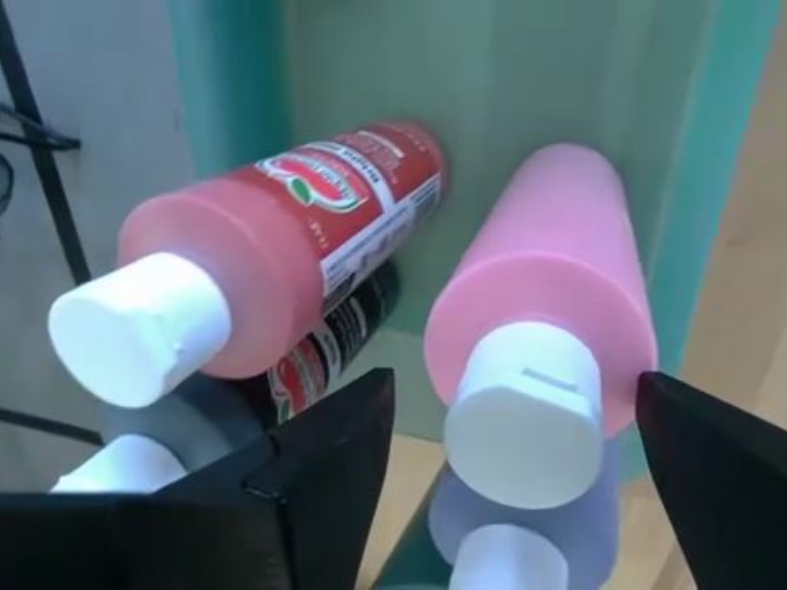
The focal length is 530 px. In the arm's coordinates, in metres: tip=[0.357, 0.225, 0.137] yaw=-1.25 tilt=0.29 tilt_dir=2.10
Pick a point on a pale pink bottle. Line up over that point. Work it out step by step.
Pale pink bottle: pixel (543, 328)
Spot straight below the gripper: (514, 392)
Offset right in the image ≈ 0.005 m
Offset up in the image ≈ 0.014 m
Image right, in the arm's axes = (cos(yaw), sin(yaw)) = (cos(-1.25), sin(-1.25)) = (0.315, -0.949)
Image up, in the arm's axes = (-sin(yaw), cos(yaw)) = (0.949, 0.315)
Move = offset right × image right + offset up × image up = 0.005 × (0.315, -0.949) + 0.014 × (0.949, 0.315) = (0.015, 0.000) m
Target = tip + move = (0.357, 0.225) + (0.015, 0.000) = (0.372, 0.225) m
Distance to move = √(0.015² + 0.000²) = 0.015 m
Lined up before the move (within 0.02 m)? 0.015 < 0.02, so yes
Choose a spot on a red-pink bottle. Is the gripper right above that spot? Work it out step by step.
Red-pink bottle: pixel (272, 213)
Spot straight below the gripper: (514, 392)
Offset right in the image ≈ -0.064 m
Offset up in the image ≈ 0.030 m
Image right, in the arm's axes = (cos(yaw), sin(yaw)) = (cos(-1.25), sin(-1.25)) = (0.315, -0.949)
Image up, in the arm's axes = (-sin(yaw), cos(yaw)) = (0.949, 0.315)
Move = offset right × image right + offset up × image up = -0.064 × (0.315, -0.949) + 0.030 × (0.949, 0.315) = (0.008, 0.070) m
Target = tip + move = (0.357, 0.225) + (0.008, 0.070) = (0.365, 0.295) m
Distance to move = √(0.008² + 0.070²) = 0.070 m
Lined up (within 0.02 m)? 0.070 ≥ 0.02, so no
